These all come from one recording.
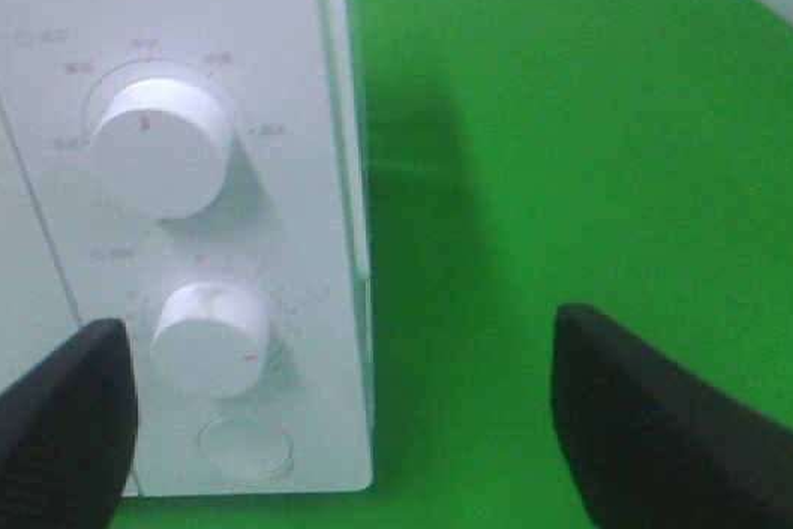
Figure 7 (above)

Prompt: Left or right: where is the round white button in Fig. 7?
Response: left

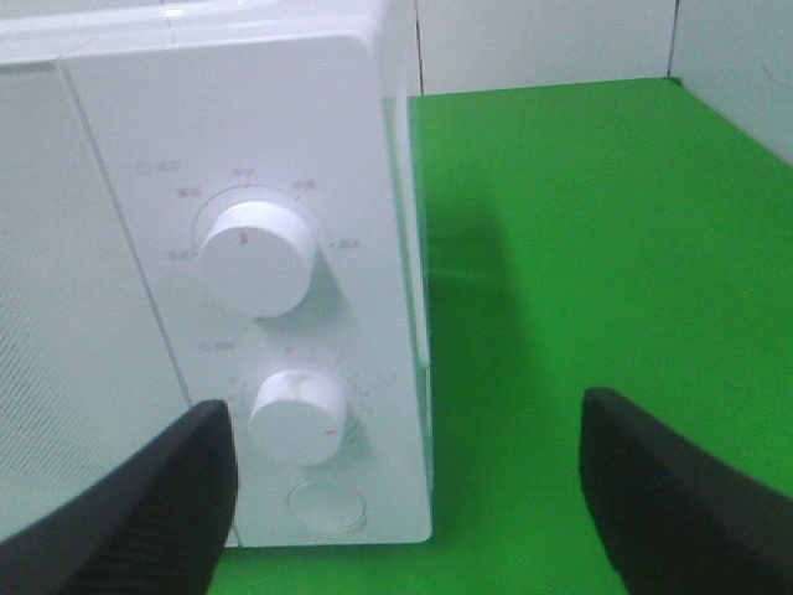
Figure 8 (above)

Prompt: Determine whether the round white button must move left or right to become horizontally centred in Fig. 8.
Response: right

